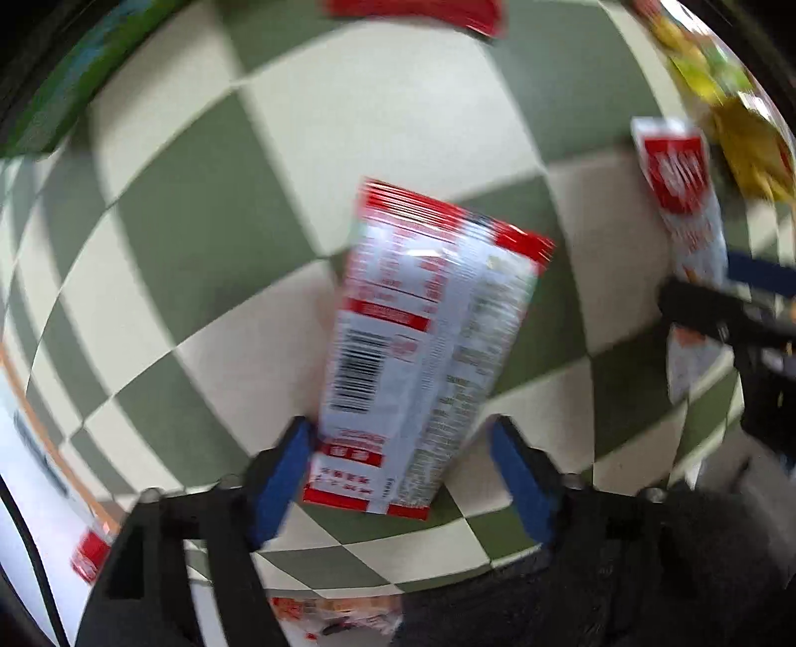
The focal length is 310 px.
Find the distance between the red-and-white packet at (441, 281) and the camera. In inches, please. 3.9
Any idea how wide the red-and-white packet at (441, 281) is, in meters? 0.064
